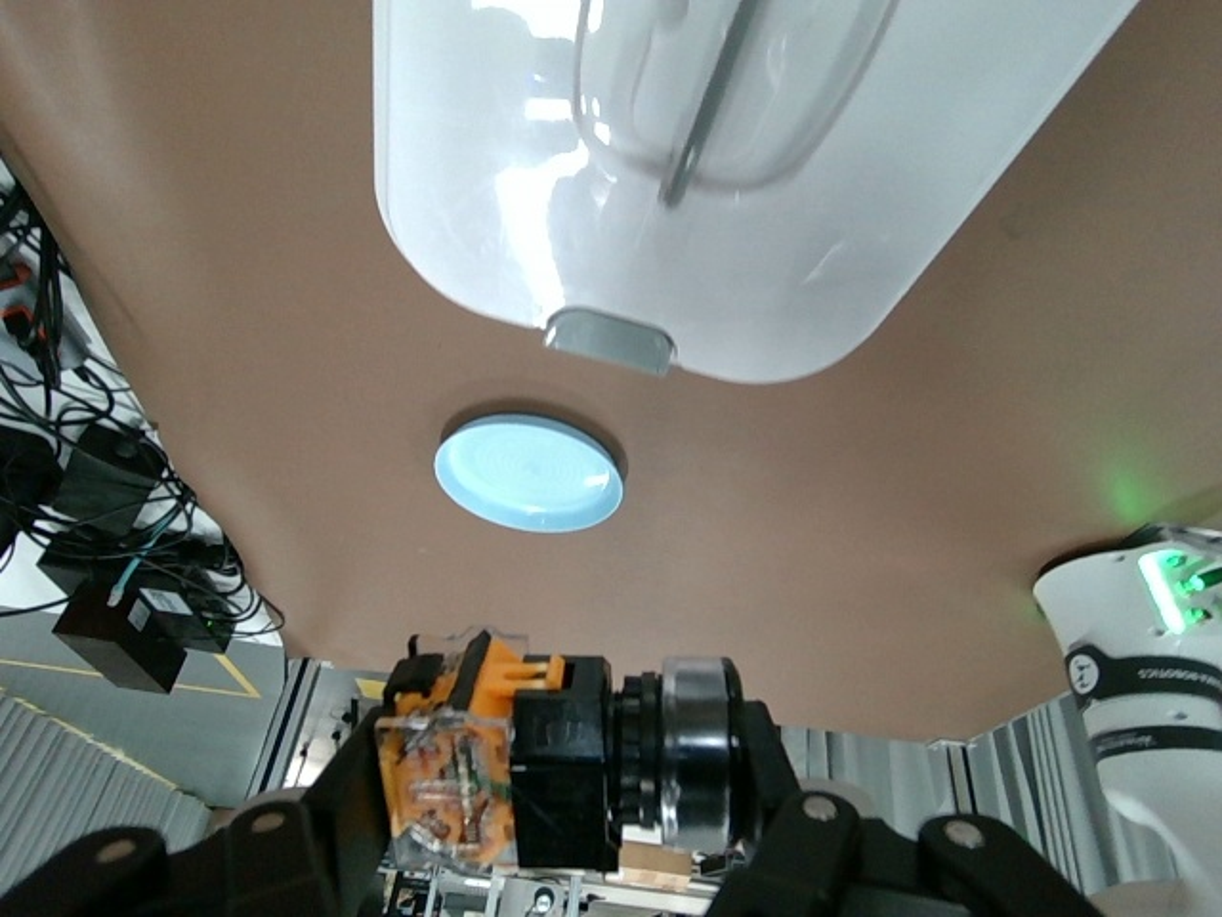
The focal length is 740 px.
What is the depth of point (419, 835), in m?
0.135
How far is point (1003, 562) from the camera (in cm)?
79.0
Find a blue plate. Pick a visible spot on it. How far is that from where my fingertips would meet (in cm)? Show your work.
Where the fingertips would meet: at (566, 730), depth ≈ 16.4 cm
Blue plate: at (527, 472), depth ≈ 73.4 cm
Forward = object depth - fingertip depth = 73.4 - 16.4 = 57.0 cm
Right of the fingertips ≈ -7.5 cm
Down from the fingertips ≈ -4.8 cm
Straight-line distance = sqrt(forward^2 + right^2 + down^2) = sqrt(57.0^2 + (-7.5)^2 + (-4.8)^2) = 57.7 cm
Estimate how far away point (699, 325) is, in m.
0.352
